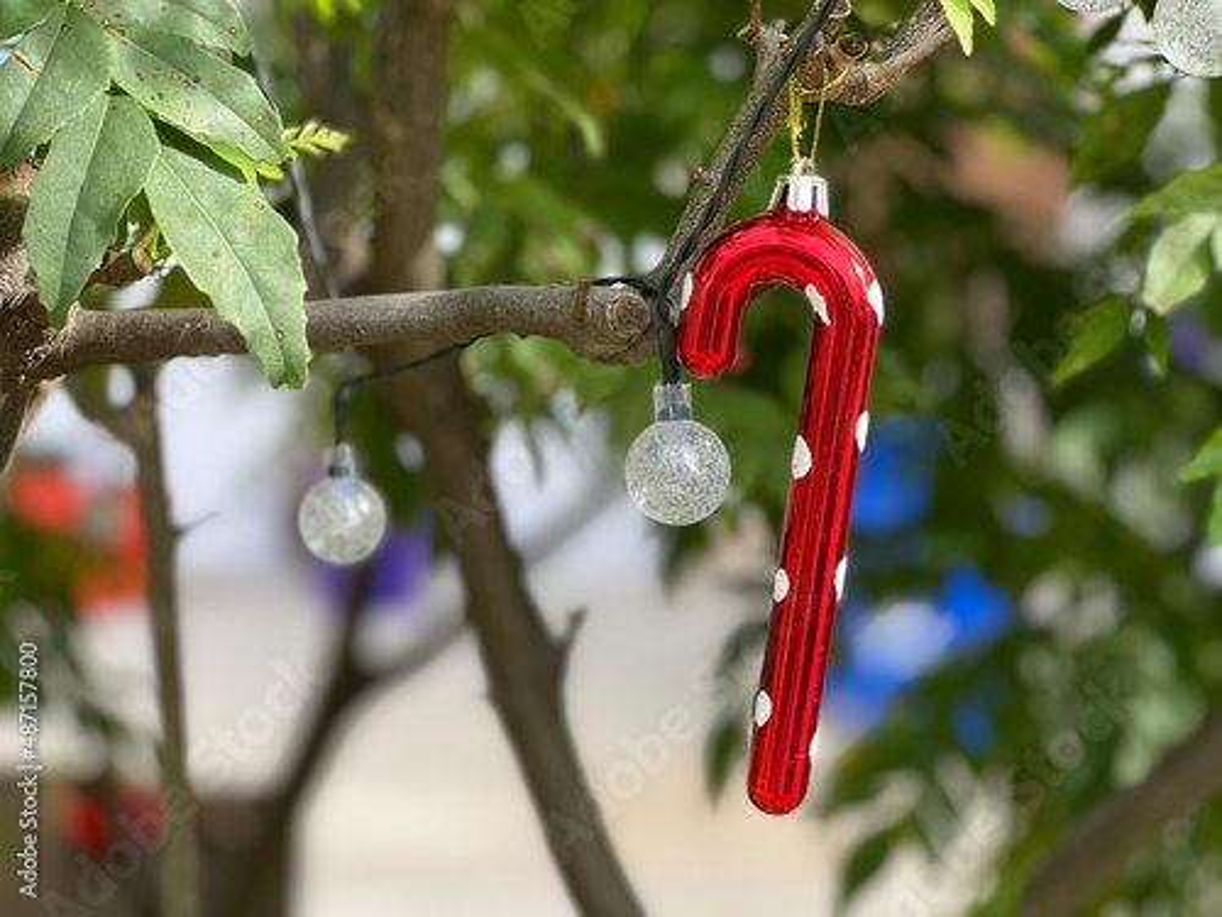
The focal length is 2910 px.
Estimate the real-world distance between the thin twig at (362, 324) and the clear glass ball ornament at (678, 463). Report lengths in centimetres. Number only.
8

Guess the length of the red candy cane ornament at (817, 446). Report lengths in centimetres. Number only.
14

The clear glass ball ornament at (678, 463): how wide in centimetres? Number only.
2

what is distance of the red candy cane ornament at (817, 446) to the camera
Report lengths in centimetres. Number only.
64

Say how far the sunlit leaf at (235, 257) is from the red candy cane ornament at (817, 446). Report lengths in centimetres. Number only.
14

